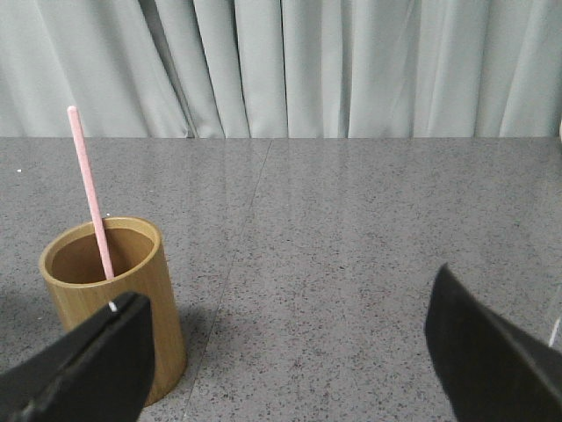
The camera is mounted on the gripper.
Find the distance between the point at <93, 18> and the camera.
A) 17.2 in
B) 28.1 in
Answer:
B)
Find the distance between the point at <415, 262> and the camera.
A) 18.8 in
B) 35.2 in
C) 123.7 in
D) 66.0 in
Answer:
A)
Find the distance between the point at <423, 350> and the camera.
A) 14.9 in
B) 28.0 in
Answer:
A)
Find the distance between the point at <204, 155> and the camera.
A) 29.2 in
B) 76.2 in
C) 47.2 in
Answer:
A)
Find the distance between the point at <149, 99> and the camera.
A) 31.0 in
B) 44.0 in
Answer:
A)
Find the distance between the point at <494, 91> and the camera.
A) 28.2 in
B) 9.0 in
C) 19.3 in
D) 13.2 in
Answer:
A)
